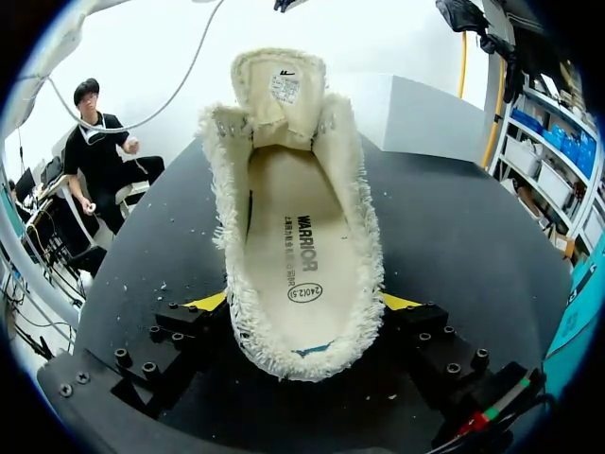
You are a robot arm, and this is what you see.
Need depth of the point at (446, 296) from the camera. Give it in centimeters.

roughly 11.3 cm

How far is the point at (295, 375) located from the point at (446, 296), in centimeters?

roughly 11.9 cm

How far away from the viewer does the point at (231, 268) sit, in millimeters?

roughly 82 mm

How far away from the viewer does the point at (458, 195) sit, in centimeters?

roughly 21.9 cm

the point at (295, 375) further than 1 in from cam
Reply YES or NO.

YES

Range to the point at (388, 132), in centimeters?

roughly 29.8 cm

